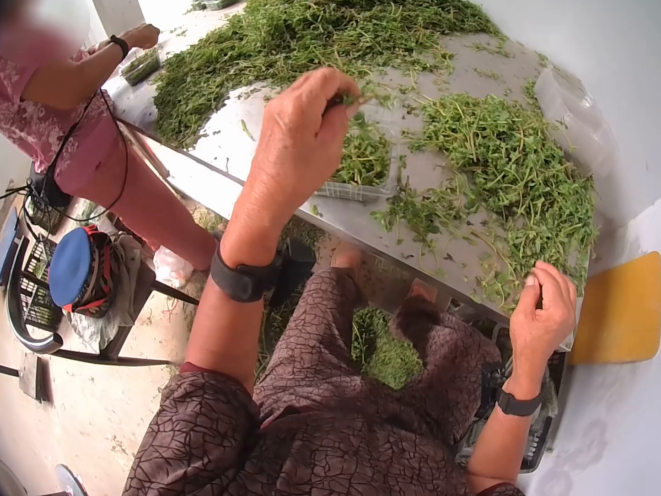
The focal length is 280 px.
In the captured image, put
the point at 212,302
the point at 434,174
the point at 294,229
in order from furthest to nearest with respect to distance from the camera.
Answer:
the point at 294,229, the point at 434,174, the point at 212,302

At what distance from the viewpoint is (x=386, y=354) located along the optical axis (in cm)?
94.1

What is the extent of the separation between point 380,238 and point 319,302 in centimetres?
18.9

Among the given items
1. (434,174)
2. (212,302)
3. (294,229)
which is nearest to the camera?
(212,302)

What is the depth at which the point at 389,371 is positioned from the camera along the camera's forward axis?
908 mm

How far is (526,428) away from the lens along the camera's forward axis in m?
0.23

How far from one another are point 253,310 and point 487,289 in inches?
10.06

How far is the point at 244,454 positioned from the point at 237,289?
0.14m

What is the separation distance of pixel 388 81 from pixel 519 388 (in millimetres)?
506

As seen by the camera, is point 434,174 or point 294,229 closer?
point 434,174

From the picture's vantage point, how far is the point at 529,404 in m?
0.23

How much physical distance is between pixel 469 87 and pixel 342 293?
44.5cm

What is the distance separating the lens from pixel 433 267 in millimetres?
301

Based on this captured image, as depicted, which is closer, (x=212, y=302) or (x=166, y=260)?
(x=212, y=302)

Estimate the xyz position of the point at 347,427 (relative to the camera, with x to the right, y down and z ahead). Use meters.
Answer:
(0.014, 0.199, 0.267)

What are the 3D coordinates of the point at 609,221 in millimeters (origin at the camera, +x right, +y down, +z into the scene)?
(1095, -110, 696)

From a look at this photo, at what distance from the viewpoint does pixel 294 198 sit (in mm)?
193

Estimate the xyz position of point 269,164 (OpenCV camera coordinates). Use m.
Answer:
(-0.043, -0.056, 0.184)

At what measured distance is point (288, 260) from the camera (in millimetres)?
250

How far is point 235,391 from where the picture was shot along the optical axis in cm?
22.4

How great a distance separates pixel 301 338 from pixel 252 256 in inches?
10.94

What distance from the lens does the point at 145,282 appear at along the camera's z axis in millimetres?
683

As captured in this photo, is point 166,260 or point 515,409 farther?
point 166,260
